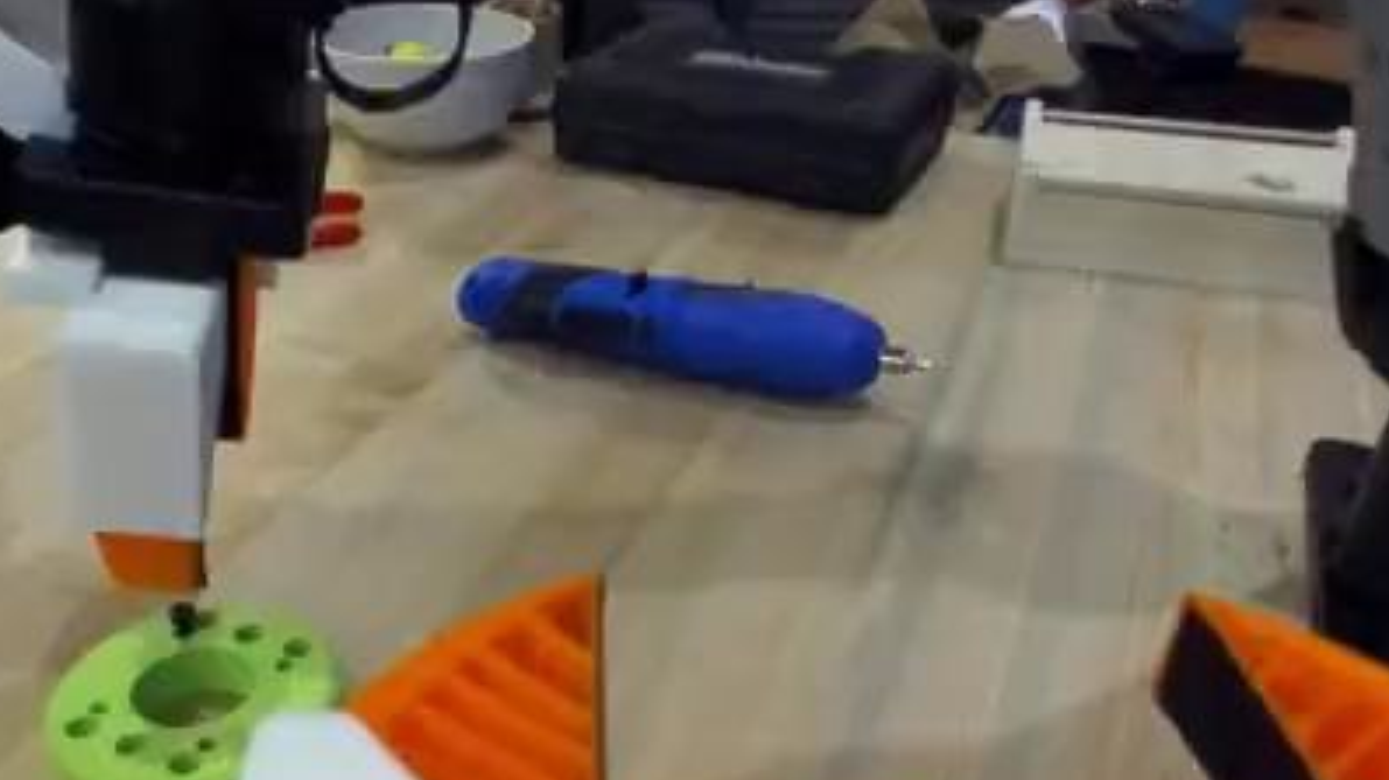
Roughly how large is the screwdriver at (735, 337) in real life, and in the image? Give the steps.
Real span ≈ 22.9 cm
Edge pixels: (455, 294), (925, 366)
Span in pixels = sqrt((925 - 455)^2 + (366 - 294)^2) = 475 px
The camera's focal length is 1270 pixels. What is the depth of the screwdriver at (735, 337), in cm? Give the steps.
Depth = focal length * real span / span in pixels = 1270 * 22.9 / 475 = 61.2 cm
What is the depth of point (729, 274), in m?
0.714
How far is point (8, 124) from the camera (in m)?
0.297
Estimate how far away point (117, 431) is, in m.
0.329
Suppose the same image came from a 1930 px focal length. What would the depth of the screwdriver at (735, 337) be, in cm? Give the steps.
Depth = focal length * real span / span in pixels = 1930 * 22.9 / 475 = 93.0 cm
